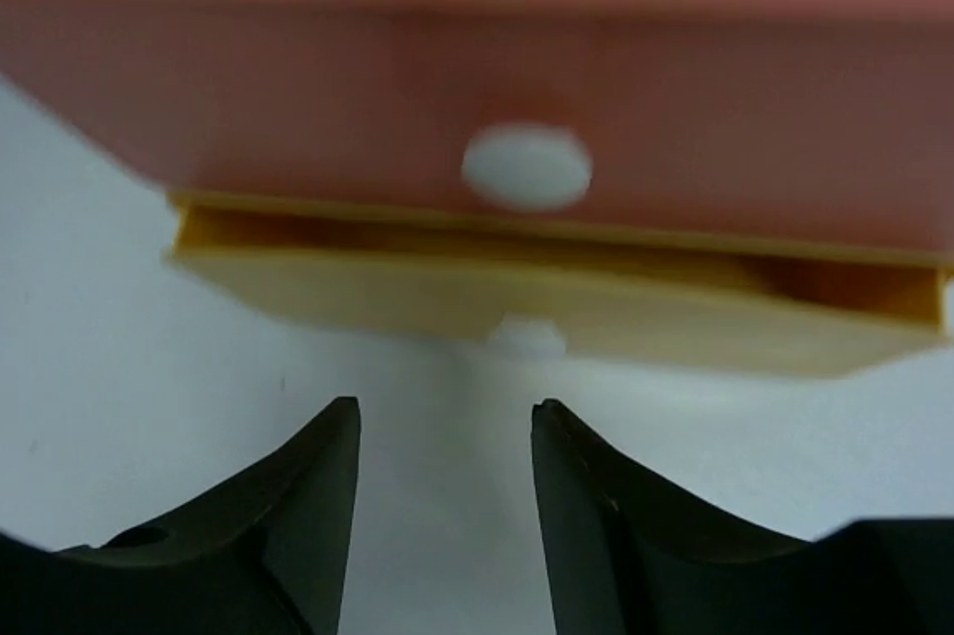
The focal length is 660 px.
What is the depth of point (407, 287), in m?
0.16
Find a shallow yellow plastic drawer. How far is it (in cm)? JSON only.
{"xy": [412, 292], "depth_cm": 16.6}
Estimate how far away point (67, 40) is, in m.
0.10
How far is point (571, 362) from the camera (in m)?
0.21
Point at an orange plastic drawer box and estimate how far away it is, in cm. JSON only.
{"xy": [329, 62], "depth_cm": 9.5}
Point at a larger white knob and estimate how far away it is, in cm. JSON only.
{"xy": [527, 165], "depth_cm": 10.2}
